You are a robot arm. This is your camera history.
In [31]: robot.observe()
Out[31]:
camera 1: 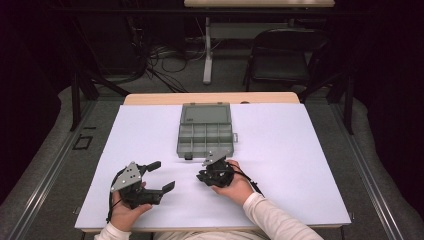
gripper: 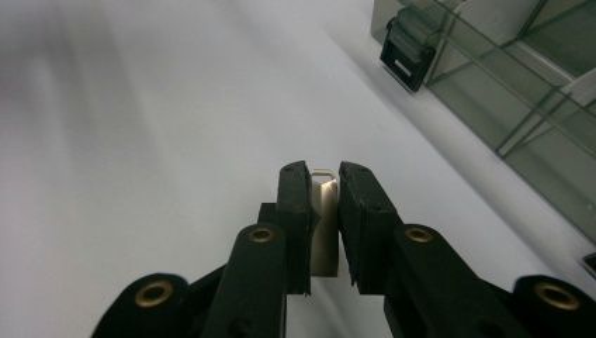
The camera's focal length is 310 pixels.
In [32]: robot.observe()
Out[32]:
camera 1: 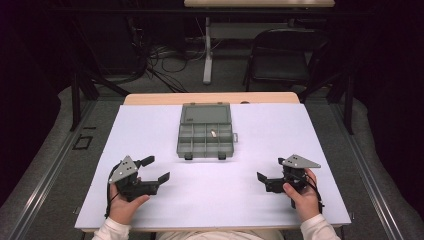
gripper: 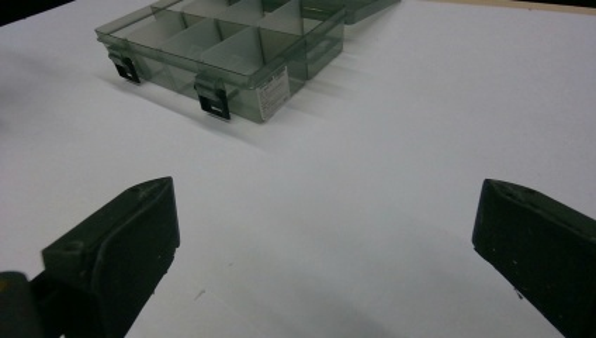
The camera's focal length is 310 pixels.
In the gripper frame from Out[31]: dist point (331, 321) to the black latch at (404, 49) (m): 0.117
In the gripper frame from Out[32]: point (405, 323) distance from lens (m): 0.128
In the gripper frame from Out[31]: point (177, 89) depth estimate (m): 0.164
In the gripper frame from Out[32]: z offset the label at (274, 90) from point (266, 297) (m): 0.080
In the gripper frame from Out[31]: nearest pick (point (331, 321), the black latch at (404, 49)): point (331, 321)
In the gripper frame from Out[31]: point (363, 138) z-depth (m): 0.141
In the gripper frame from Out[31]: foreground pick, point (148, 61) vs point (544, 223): point (544, 223)
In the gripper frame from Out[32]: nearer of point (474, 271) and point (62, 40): point (474, 271)
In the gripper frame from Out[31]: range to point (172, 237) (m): 0.125
